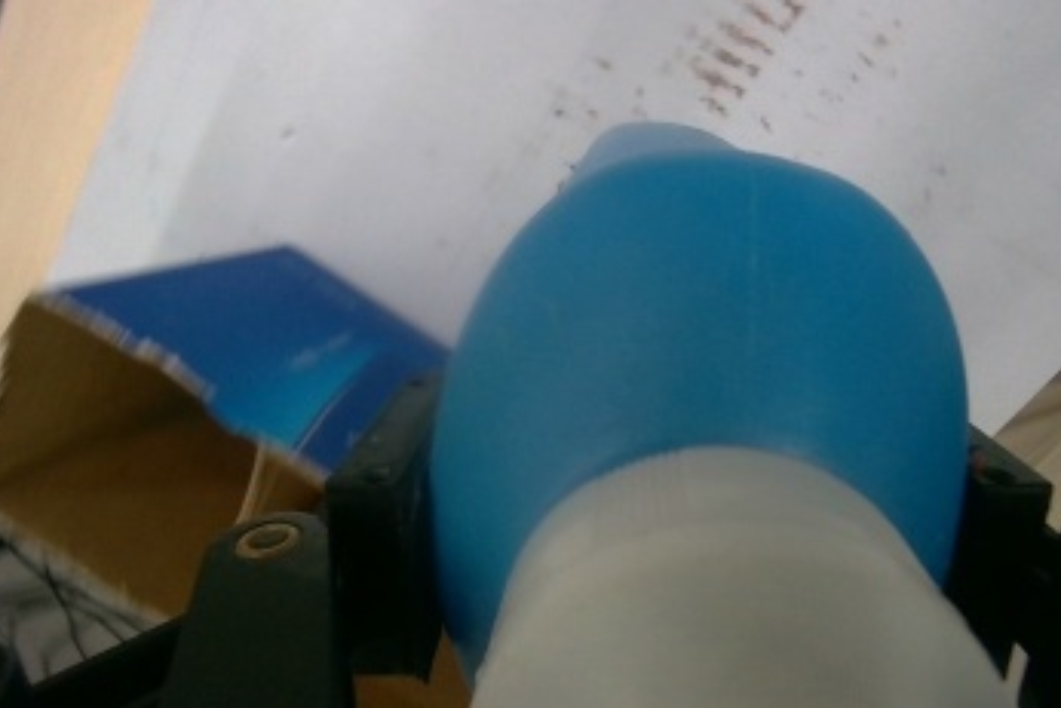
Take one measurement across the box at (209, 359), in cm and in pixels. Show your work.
Actual size ≈ 17.3 cm
Opposite edges: (42, 544), (302, 258)
Size in pixels = √((302 - 42)² + (544 - 258)²) = 387 px
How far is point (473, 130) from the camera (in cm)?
34.7
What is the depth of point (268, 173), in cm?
36.6
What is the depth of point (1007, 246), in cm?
33.6
